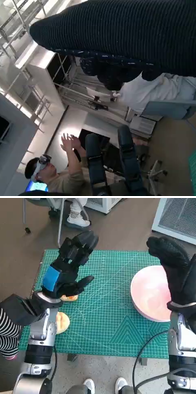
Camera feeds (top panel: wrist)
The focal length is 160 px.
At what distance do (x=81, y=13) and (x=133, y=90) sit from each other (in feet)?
3.911

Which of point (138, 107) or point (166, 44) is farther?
point (138, 107)

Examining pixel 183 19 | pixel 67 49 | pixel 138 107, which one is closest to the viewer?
pixel 183 19

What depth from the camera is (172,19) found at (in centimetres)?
7.0

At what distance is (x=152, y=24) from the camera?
0.074 meters

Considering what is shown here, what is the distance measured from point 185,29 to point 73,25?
0.180 ft

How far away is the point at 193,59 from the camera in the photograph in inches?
2.79

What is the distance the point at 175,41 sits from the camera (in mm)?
72

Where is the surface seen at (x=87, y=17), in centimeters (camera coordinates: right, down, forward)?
(-0.5, -4.2, 8.5)

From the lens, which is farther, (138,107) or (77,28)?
(138,107)

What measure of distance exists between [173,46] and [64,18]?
5.9 centimetres

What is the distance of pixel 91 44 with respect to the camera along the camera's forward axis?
87 millimetres

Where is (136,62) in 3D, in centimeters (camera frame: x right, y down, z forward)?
(2.0, -1.8, 8.5)

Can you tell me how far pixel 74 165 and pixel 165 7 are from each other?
1.140m

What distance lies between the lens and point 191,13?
0.217 feet

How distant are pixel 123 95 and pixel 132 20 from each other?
1271 mm

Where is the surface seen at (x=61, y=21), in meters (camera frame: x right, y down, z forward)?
(-0.020, -0.042, 0.091)

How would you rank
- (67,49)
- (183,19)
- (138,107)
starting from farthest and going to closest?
(138,107) → (67,49) → (183,19)

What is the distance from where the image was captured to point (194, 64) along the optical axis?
72mm

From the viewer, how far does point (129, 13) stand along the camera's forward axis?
3.08 inches

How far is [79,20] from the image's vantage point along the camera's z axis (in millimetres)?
87
